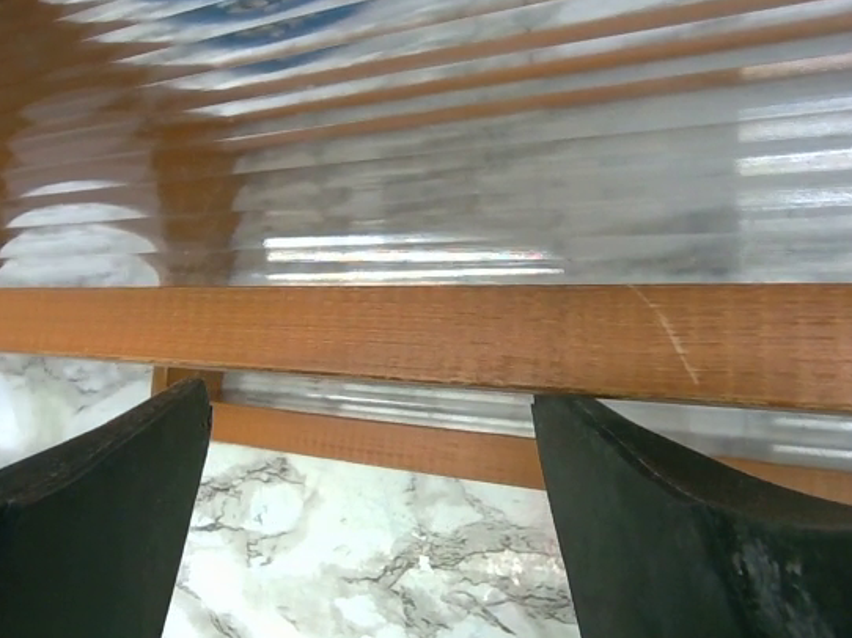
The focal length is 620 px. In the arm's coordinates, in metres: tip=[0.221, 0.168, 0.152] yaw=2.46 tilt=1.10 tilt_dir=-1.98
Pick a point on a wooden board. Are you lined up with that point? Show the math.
Wooden board: at (786, 346)
Spot straight below the gripper: (368, 391)
Offset right in the image ≈ 0.086 m
Offset up in the image ≈ 0.005 m
Image right, in the arm's axes = (cos(yaw), sin(yaw)) = (cos(2.46), sin(2.46)) = (-0.777, 0.630)
Image up, in the arm's axes = (-sin(yaw), cos(yaw)) = (-0.630, -0.777)
Move = offset right × image right + offset up × image up = 0.086 × (-0.777, 0.630) + 0.005 × (-0.630, -0.777) = (-0.070, 0.050) m
Target = tip + move = (0.221, 0.168) + (-0.070, 0.050) = (0.151, 0.218) m
Length of the move = √((-0.070)² + 0.050²) = 0.086 m
Lined up (within 0.02 m)? 0.086 ≥ 0.02, so no
